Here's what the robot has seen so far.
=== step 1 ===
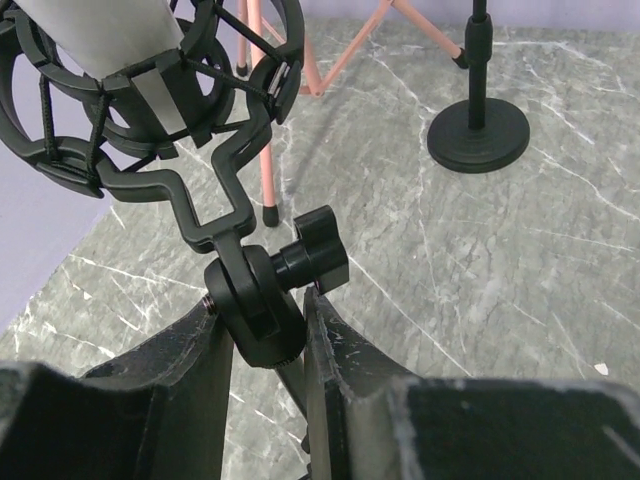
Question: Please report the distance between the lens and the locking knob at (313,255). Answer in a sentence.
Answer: The z-distance from the camera to the locking knob at (313,255) is 10.2 centimeters.

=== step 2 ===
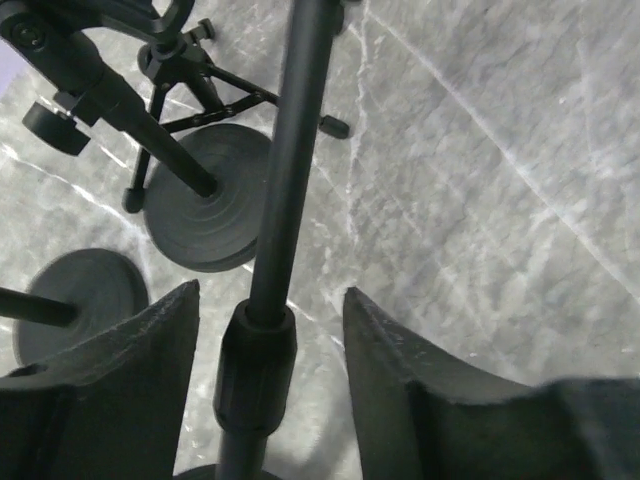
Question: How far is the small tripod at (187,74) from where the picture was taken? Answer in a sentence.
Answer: The photo places the small tripod at (187,74) at a depth of 27.5 centimeters.

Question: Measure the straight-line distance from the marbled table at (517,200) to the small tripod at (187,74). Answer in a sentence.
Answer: The marbled table at (517,200) and the small tripod at (187,74) are 22.3 centimeters apart.

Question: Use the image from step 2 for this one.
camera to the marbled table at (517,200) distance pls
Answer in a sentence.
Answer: The camera depth at the marbled table at (517,200) is 27.4 centimeters.

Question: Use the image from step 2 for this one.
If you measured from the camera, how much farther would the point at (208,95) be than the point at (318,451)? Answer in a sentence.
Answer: Behind the point at (318,451), at a greater camera distance, sits the point at (208,95), by 5.7 centimeters.

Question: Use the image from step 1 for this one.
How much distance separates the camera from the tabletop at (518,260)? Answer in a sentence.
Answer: From the lens, the tabletop at (518,260) is about 42.5 centimeters away.

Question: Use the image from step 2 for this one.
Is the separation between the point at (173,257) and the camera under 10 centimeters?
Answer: no

